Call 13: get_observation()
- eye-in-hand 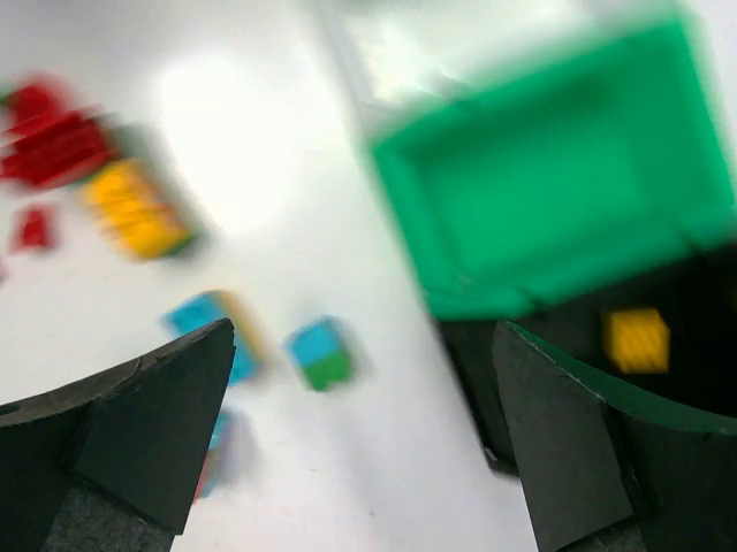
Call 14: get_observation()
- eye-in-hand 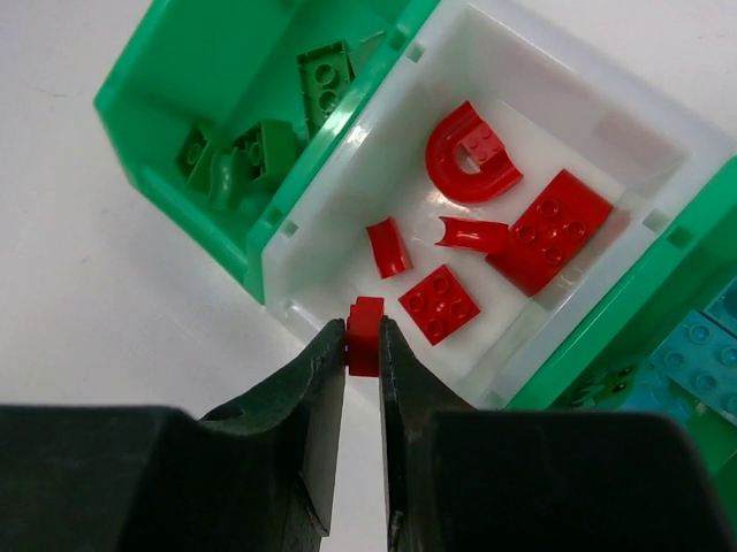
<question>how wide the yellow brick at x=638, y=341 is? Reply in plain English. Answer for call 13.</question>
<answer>About 45 mm, judging by the image.</answer>
